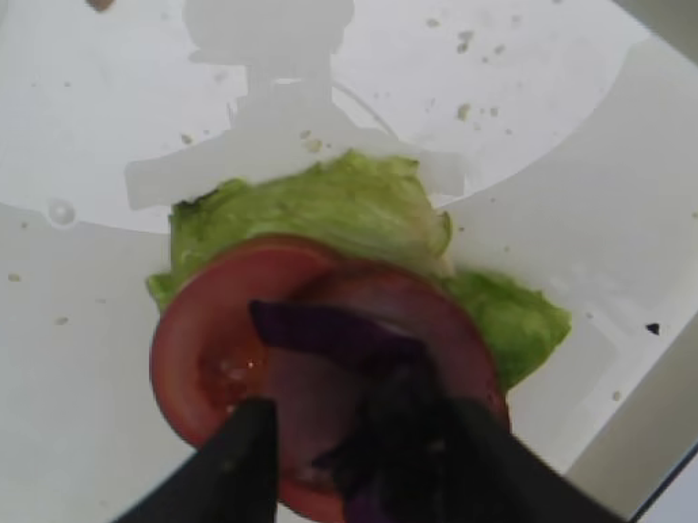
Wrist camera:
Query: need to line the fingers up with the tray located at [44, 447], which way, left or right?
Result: left
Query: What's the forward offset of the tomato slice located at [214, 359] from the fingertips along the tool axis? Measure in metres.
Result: 0.04
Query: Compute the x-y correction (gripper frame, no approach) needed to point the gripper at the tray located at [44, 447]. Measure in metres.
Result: left: 0.09; down: 0.04
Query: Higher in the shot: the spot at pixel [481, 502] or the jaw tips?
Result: the jaw tips
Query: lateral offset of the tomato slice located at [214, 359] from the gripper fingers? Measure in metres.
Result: left: 0.03
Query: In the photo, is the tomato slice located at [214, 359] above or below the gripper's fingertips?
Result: above
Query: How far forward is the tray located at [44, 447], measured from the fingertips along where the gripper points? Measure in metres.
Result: 0.06
